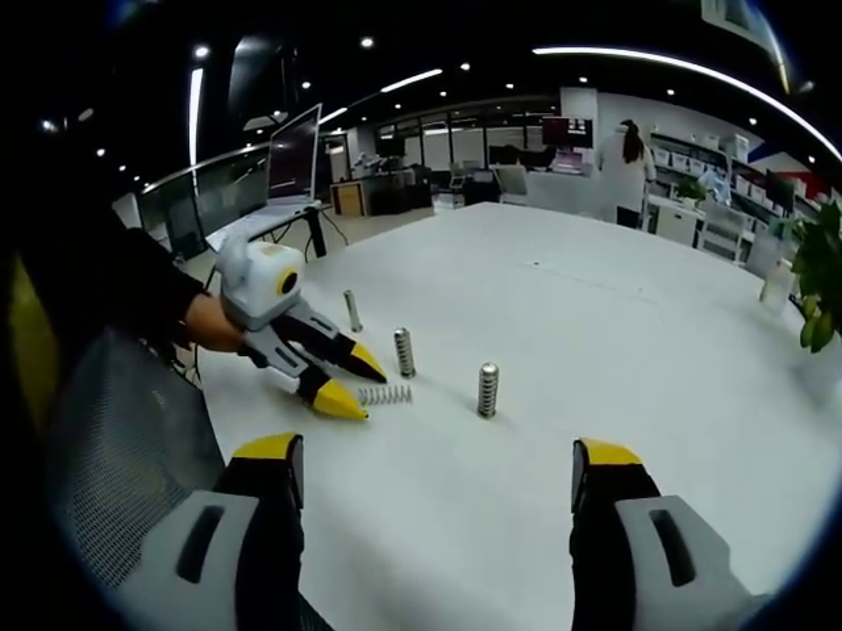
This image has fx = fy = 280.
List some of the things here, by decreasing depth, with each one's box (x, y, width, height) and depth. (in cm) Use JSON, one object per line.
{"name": "wooden cabinet", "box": [332, 181, 36, 36], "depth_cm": 504.5}
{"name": "black monitor", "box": [376, 138, 29, 20], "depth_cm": 457.3}
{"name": "black monitor", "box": [520, 147, 37, 23], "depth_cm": 433.1}
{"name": "black monitor", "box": [542, 117, 51, 32], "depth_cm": 254.2}
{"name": "laptop", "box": [205, 104, 116, 148], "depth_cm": 56.7}
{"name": "black monitor", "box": [267, 104, 54, 96], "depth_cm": 56.0}
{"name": "metal spring", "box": [358, 385, 54, 21], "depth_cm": 27.3}
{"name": "metal spring", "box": [393, 327, 23, 52], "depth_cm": 27.1}
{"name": "metal spring", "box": [478, 363, 21, 55], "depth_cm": 21.3}

